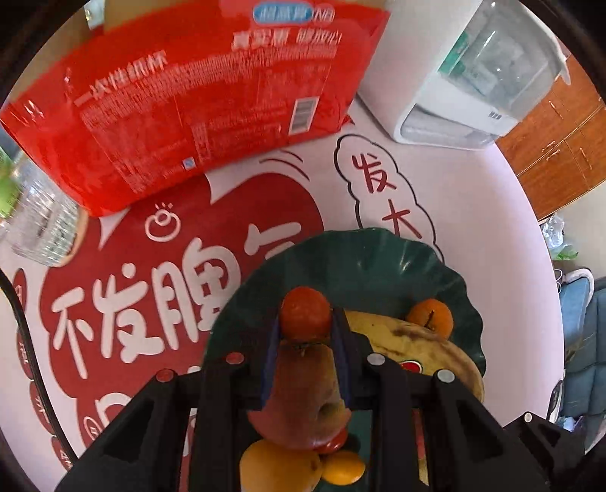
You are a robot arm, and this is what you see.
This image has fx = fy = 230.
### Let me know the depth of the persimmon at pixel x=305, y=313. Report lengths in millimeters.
107 mm.

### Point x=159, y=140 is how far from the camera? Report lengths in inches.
4.7 in.

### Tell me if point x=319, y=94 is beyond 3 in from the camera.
Yes.

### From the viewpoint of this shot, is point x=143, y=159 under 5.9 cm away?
No.

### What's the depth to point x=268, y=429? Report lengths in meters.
0.095 m.

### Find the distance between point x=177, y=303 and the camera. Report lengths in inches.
6.1 in.

